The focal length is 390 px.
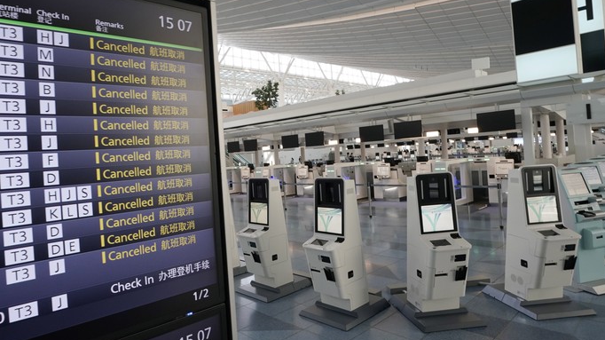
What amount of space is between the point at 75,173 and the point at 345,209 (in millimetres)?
4065

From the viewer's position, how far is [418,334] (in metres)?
4.34

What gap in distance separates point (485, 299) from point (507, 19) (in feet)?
58.3

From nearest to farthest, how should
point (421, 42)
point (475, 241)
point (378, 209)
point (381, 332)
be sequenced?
point (381, 332)
point (475, 241)
point (378, 209)
point (421, 42)

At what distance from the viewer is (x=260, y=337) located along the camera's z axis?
437 cm

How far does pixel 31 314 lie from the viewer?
2.98ft

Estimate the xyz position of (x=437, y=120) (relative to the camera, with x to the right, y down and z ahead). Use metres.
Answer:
(5.77, -2.15, 17.27)

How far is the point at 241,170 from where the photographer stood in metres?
19.9

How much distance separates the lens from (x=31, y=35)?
0.95 metres

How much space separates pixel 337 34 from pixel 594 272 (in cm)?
1980

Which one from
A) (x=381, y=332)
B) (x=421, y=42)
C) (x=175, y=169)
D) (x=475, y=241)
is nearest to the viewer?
(x=175, y=169)

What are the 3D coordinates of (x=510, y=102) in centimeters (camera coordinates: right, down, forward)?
(660, -216, 1299)

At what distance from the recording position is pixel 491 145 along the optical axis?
106ft

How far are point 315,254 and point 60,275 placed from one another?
3.96 meters

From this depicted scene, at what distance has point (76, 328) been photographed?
3.22ft

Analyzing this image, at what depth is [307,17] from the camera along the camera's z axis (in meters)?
18.6

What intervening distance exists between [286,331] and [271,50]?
2864 cm

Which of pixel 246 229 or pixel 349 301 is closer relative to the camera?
pixel 349 301

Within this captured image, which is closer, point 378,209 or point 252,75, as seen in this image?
point 378,209

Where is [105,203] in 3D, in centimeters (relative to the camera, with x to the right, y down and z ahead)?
(-56, 9, 106)

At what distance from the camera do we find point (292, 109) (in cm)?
1514

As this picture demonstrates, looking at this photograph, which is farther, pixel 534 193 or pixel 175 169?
pixel 534 193

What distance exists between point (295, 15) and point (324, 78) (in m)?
31.9
